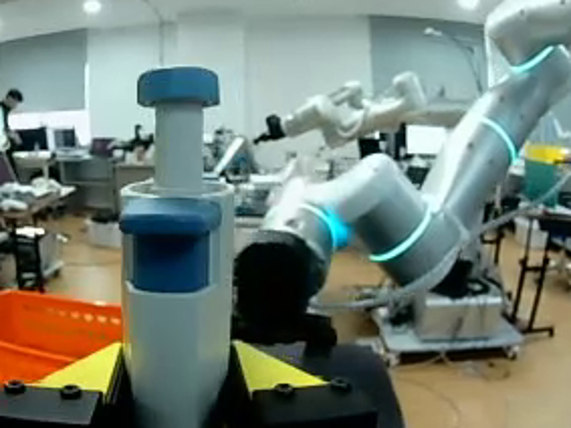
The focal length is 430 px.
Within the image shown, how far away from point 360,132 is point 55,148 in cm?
476.2

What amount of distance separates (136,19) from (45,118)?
6.197 feet

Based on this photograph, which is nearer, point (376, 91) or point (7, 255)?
point (7, 255)

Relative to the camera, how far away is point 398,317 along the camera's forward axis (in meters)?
2.231

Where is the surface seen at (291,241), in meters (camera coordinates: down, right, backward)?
(0.025, 0.006, -0.396)

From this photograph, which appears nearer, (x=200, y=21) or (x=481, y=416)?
(x=481, y=416)

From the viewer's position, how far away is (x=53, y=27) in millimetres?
4543

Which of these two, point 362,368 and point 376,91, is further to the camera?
point 376,91

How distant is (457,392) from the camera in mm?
1729

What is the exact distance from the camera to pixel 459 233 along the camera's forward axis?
20.23 inches

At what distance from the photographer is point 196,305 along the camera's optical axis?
8.6 centimetres

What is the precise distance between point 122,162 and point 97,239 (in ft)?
2.570

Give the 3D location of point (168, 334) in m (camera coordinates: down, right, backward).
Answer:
(0.025, -0.023, -0.085)

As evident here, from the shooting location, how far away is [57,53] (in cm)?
492.4

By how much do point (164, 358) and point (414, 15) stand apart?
222.21 inches

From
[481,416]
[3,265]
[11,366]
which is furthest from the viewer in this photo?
[3,265]

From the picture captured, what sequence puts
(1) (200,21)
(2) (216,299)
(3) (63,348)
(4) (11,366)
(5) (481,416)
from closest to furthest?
1. (2) (216,299)
2. (4) (11,366)
3. (3) (63,348)
4. (5) (481,416)
5. (1) (200,21)

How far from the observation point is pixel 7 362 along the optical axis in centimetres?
40.4

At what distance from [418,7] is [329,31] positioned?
3.839 feet

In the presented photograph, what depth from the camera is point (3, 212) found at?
1.573 meters

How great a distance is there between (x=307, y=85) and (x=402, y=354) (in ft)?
12.311

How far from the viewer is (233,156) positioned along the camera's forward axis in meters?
2.372

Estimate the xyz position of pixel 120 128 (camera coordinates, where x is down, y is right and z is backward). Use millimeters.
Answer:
(-1109, -2105, -5142)
